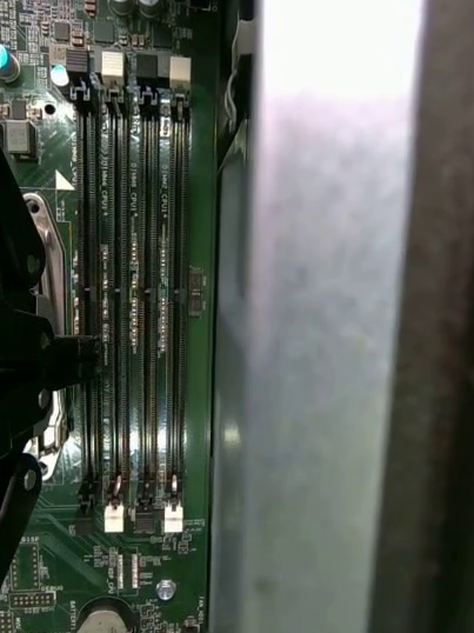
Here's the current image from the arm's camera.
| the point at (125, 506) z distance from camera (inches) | 6.4 |
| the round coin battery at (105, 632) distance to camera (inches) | 6.9 |
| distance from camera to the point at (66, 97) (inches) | 6.2 |
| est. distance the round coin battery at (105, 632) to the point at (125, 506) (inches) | 2.3 |
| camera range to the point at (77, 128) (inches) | 6.3 |
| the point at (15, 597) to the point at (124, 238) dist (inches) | 5.8 |
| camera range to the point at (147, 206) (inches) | 6.5 |
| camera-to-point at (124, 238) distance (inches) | 6.5 |
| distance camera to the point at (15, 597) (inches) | 7.0 |
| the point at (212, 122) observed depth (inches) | 6.5 |
